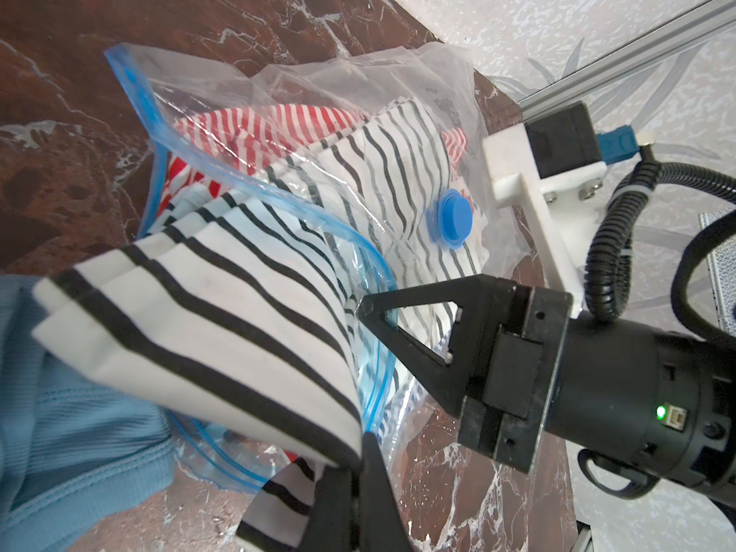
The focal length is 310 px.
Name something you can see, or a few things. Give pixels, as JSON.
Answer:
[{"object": "red-striped garment", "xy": [257, 124]}, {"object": "vacuum bag", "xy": [344, 81]}]

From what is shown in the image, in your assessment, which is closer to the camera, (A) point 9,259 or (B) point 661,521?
(A) point 9,259

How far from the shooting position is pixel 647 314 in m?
0.517

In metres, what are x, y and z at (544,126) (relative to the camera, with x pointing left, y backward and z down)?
(-0.083, -0.151, -0.067)

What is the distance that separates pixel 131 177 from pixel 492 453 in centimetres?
21.4

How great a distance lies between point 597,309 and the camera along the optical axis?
134 mm

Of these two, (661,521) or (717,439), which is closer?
(717,439)

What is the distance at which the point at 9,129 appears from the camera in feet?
0.426

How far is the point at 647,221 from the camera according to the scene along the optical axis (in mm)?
515

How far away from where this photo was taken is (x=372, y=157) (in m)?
0.247

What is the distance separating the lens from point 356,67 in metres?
0.288

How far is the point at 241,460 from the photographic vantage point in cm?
18.1

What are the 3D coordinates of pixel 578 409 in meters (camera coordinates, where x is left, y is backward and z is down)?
(-0.086, -0.132, 0.051)

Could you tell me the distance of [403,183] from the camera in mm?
269

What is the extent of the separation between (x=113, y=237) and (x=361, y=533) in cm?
17.0

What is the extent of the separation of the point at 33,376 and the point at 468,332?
0.592ft

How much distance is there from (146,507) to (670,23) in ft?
2.570

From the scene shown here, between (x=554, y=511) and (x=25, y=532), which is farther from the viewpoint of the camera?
(x=554, y=511)
